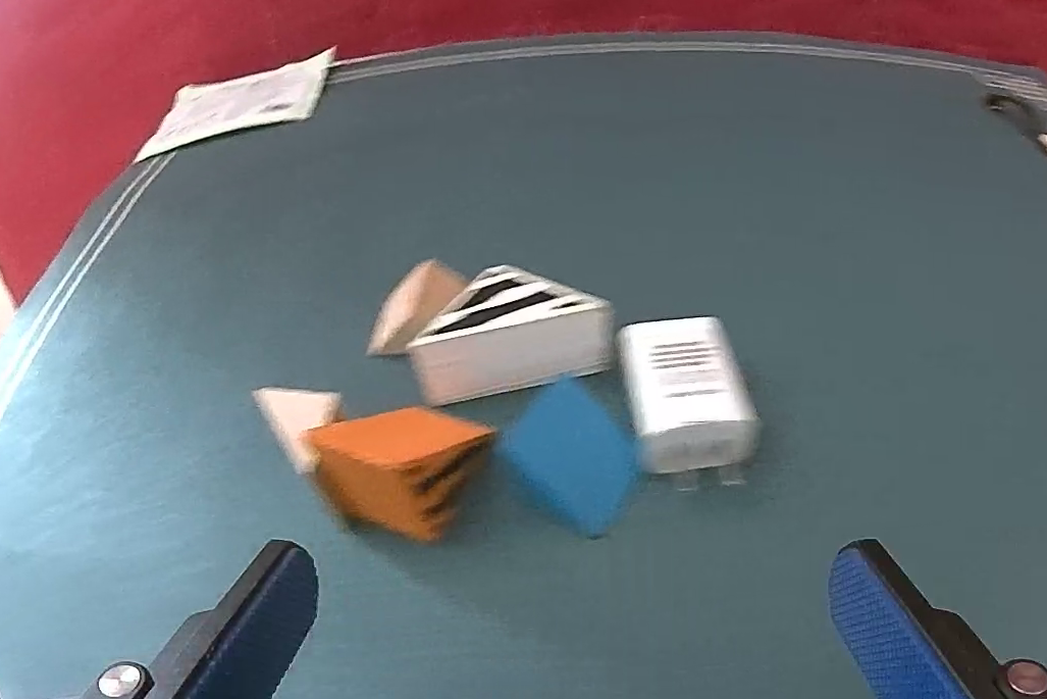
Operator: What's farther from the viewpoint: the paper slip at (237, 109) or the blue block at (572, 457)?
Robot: paper slip
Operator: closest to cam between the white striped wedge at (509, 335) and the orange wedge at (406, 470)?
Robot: orange wedge
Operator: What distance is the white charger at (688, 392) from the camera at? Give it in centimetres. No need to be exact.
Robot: 17
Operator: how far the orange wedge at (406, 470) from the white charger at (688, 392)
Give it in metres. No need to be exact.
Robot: 0.08
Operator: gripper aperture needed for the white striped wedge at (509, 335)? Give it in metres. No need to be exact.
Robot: 0.04
